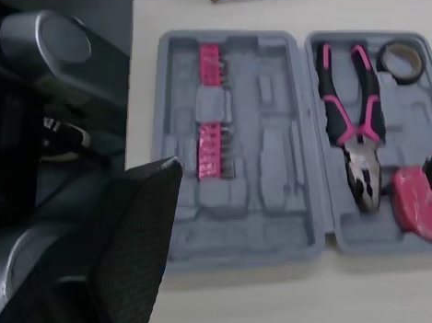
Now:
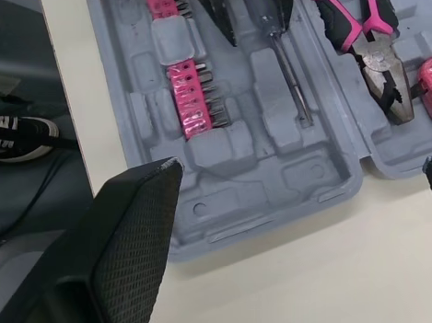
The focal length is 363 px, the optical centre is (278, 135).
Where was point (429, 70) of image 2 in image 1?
[400, 177]
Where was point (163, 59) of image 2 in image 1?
[198, 116]
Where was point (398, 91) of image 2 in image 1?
[371, 187]
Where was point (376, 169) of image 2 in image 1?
[337, 244]
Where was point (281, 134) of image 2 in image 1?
[269, 195]
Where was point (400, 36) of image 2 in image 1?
[385, 144]
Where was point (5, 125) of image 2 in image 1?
[49, 126]
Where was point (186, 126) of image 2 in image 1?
[201, 171]
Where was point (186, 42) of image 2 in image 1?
[219, 108]
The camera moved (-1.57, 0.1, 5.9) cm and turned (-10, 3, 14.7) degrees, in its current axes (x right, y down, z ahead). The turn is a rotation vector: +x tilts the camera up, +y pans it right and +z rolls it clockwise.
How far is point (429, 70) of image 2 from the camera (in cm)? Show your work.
Same point in image 1: (400, 177)
Lens distortion: small
With the camera's turn undone = (400, 177) rotated by (10, -3, -14.7) degrees = (378, 84)
Disparity in x = 378 - 429 = -51 px
Pixels from centre = 378 - 278 = 100 px
Depth = (focal length · move right - pixels from centre · move ahead) / disparity = (363 · (-1.57) - 100 · 5.9) / (-51) = (-569.91 - 590) / (-51) = -1159.91 / (-51) = 22.7 cm
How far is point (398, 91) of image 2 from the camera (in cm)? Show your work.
Same point in image 1: (371, 187)
Lens distortion: small
With the camera's turn undone = (371, 187) rotated by (10, -3, -14.7) degrees = (353, 101)
Disparity in x = 353 - 398 = -45 px
Pixels from centre = 353 - 278 = 75 px
Depth = (focal length · move right - pixels from centre · move ahead) / disparity = (363 · (-1.57) - 75 · 5.9) / (-45) = (-569.91 - 442.5) / (-45) = -1012.41 / (-45) = 22.5 cm
